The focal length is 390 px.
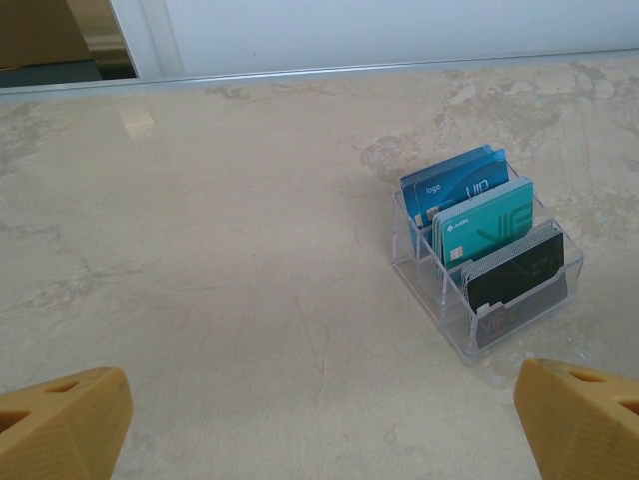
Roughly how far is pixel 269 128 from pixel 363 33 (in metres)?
0.241

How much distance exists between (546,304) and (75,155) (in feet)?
1.465

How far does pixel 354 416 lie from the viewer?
253 mm

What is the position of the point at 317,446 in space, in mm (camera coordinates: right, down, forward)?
(1, 131, 242)

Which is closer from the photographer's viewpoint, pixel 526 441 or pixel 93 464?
pixel 93 464

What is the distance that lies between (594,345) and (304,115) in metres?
0.341

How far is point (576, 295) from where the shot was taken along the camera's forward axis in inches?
12.07

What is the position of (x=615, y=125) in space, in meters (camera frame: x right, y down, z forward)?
(0.336, -0.125, 0.431)

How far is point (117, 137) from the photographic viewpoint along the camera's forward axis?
1.341 ft

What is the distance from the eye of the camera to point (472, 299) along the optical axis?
255 millimetres

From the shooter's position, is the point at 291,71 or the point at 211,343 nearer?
the point at 211,343

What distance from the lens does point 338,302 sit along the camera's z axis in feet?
0.985

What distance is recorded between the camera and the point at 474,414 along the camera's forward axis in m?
0.254

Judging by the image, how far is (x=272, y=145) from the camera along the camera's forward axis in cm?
40.3

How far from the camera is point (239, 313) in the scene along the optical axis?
294 millimetres

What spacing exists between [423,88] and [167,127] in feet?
0.985

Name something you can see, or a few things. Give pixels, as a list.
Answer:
- clear rack (454, 335)
